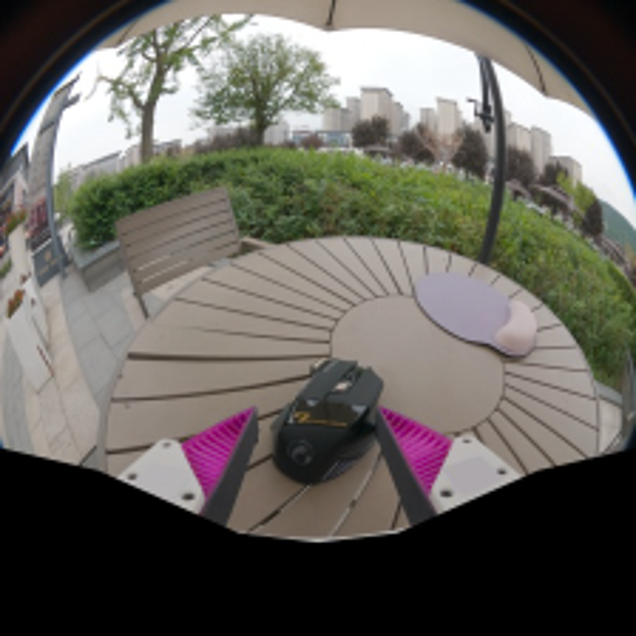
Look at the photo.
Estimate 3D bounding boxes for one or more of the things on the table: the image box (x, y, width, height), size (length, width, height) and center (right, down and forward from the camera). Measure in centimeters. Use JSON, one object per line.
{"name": "black computer mouse", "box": [273, 358, 110, 128], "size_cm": [11.6, 7.2, 4.6], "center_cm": [1.3, 8.5, 19.3]}

